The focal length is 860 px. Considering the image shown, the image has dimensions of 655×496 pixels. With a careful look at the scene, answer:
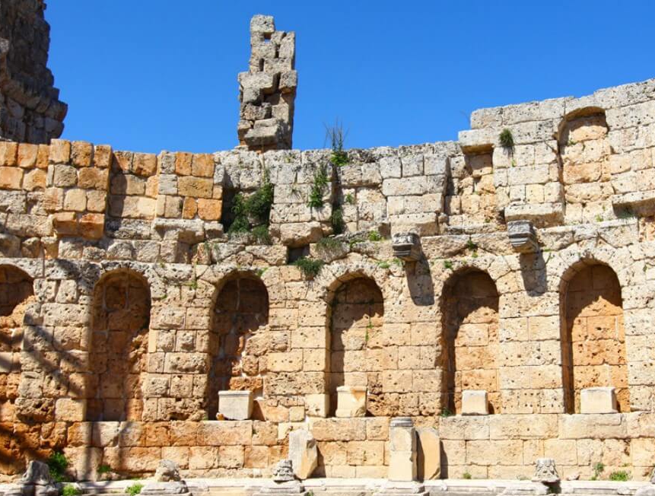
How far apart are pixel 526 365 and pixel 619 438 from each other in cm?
175

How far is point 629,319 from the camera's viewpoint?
12.7 m

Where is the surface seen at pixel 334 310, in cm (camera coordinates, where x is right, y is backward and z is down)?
(13, -1491, 108)

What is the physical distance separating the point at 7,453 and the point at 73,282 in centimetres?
283

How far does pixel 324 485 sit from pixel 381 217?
4.63m

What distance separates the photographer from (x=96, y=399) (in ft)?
48.0

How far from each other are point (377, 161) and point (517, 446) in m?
5.41

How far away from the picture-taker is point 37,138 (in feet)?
58.9

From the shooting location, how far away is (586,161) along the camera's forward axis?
13.8 m

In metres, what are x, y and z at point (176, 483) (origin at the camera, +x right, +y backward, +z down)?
(-2.20, -12.96, 3.46)

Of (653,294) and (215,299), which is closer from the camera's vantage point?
(653,294)

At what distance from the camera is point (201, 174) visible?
15456mm

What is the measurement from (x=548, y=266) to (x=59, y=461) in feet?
27.0

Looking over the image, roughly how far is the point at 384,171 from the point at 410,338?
2.96m

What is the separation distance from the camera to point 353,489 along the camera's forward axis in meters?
12.4

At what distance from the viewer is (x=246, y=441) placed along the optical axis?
46.3ft

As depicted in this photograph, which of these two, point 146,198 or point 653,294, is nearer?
point 653,294

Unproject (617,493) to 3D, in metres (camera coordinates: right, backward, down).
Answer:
(3.75, -10.97, 3.18)

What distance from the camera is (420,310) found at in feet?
46.0

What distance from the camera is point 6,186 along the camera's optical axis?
49.4 feet
